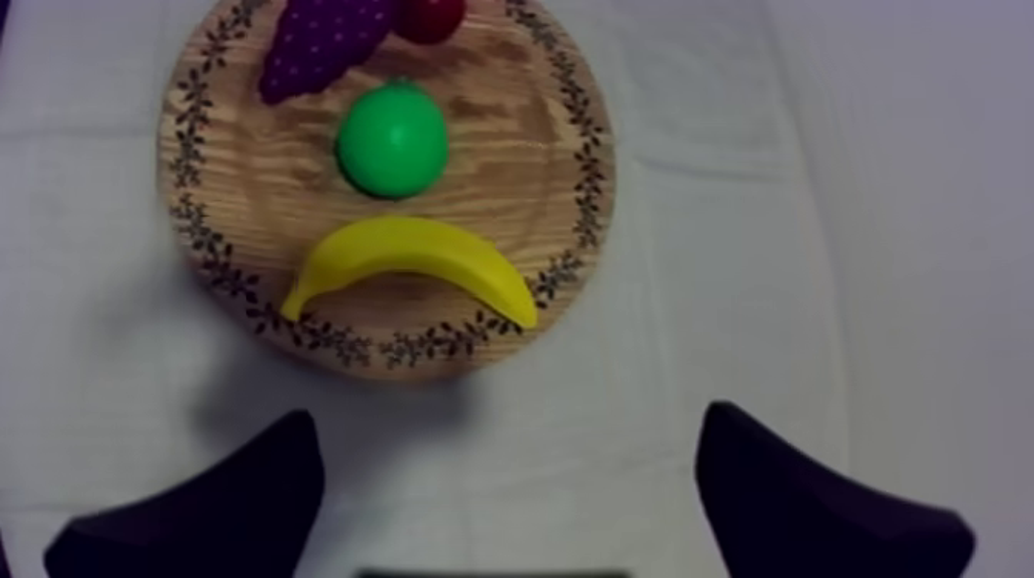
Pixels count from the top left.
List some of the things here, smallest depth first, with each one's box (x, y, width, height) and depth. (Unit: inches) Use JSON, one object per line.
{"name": "purple grape bunch", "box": [258, 0, 145, 105], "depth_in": 12.1}
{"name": "green round fruit", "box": [337, 81, 111, 119], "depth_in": 12.1}
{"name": "round wooden plate", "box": [158, 0, 456, 381], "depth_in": 12.4}
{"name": "yellow banana", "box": [280, 217, 257, 112], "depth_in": 12.4}

